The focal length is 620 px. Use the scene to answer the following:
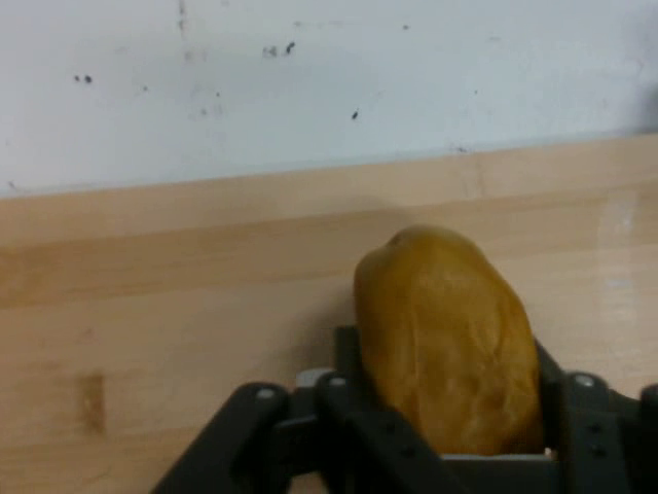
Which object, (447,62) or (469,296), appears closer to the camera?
(469,296)

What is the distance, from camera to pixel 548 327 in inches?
8.25

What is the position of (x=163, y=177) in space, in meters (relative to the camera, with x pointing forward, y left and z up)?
(0.253, 0.067, 0.028)

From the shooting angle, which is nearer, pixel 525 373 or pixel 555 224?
pixel 525 373

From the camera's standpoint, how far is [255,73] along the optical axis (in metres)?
0.27

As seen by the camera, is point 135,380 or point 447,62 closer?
point 135,380

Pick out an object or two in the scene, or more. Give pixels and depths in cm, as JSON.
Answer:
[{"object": "orange-yellow rounded fruit", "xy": [450, 340], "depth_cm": 13.8}]

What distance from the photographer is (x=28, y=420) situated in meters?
0.20

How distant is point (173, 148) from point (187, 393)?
104 mm

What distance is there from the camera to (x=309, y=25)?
270mm

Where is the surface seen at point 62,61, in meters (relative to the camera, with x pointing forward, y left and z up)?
(0.268, 0.114, 0.079)

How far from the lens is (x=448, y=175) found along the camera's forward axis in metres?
0.23

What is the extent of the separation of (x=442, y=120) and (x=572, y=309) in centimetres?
9.3

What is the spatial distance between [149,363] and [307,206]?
7.6 centimetres

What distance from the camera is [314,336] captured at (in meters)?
0.21

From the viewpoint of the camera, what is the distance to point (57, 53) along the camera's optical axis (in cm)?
26.9

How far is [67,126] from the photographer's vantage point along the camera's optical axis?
0.26m

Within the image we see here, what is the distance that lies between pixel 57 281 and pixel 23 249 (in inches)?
0.70
